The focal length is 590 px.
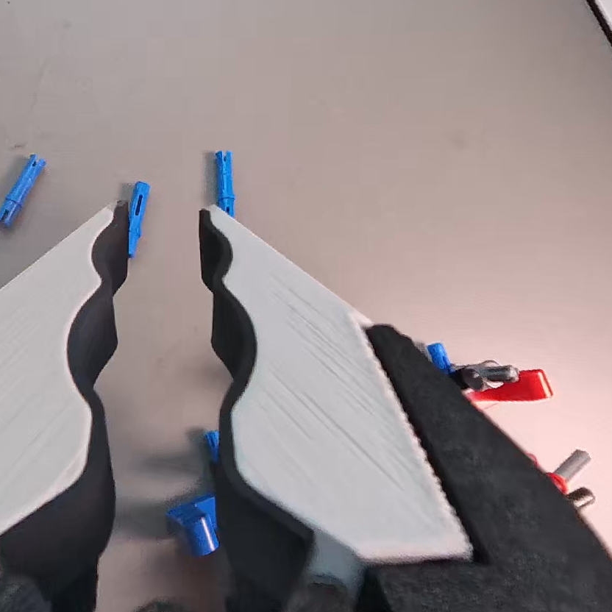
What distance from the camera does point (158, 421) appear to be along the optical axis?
16.9 centimetres

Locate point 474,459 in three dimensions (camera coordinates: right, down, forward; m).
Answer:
(0.019, 0.019, 0.082)

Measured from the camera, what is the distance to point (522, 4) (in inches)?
10.36

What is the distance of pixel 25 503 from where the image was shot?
0.209 ft

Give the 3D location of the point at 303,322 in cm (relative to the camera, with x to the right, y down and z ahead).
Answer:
(-0.2, 0.2, 10.0)

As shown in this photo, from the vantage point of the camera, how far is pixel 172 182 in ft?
0.60

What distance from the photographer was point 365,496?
7.4cm

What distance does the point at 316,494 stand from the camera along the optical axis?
0.07 metres

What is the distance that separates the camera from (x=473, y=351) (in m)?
0.22

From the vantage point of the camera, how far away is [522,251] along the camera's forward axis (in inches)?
9.37

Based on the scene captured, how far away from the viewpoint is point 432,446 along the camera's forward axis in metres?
0.08

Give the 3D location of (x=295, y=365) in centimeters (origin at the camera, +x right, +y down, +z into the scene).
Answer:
(-0.3, 0.9, 9.0)
